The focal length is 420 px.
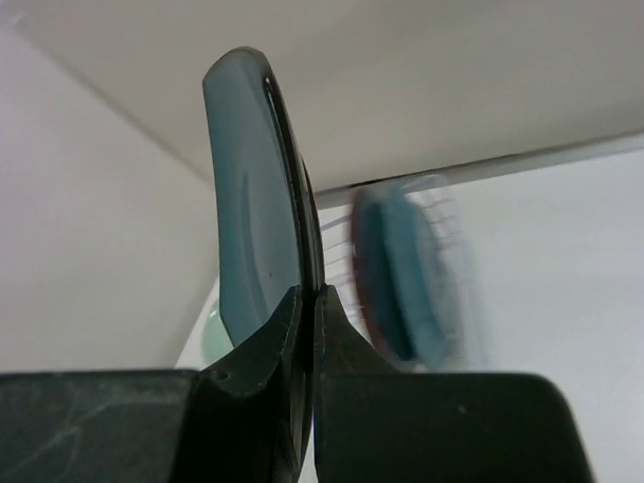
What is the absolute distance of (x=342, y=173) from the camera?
2.586ft

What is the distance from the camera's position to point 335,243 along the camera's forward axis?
2.437ft

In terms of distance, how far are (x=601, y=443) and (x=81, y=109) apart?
2.998 feet

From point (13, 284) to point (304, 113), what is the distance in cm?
55.4

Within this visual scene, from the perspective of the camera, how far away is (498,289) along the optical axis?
49.4 centimetres

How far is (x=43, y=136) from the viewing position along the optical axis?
73.5cm

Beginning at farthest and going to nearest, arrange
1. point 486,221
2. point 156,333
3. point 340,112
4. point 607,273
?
point 156,333, point 340,112, point 486,221, point 607,273

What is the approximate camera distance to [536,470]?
28mm

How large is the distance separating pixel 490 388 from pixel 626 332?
45.3 centimetres

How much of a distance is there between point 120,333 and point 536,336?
714 mm

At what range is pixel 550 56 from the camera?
477mm

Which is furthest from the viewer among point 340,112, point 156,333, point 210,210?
point 210,210

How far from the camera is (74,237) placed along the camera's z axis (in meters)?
0.757

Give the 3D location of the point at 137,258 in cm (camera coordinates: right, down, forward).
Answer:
(-36.7, 3.5, 83.4)

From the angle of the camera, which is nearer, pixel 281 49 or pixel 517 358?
pixel 517 358

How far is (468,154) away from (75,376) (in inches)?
26.49

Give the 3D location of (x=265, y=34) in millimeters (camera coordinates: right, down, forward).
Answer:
(-78, -287, 577)

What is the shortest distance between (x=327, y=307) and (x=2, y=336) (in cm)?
76.8

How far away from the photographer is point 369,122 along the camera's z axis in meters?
0.658

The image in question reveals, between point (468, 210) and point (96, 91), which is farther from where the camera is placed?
point (96, 91)

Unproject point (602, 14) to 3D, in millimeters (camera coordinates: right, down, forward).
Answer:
(290, -235, 424)

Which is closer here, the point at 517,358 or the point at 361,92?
the point at 517,358

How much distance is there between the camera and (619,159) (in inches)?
19.24
